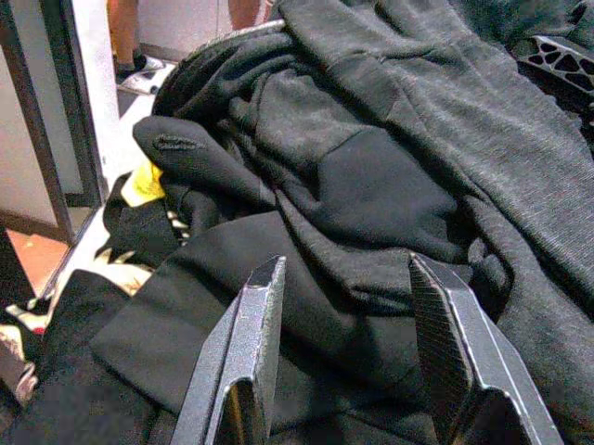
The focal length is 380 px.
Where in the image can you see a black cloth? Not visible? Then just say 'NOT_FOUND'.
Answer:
(307, 307)
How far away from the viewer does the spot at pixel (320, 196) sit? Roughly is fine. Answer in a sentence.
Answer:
In this image, the depth of the spot at pixel (320, 196) is roughly 166 millimeters.
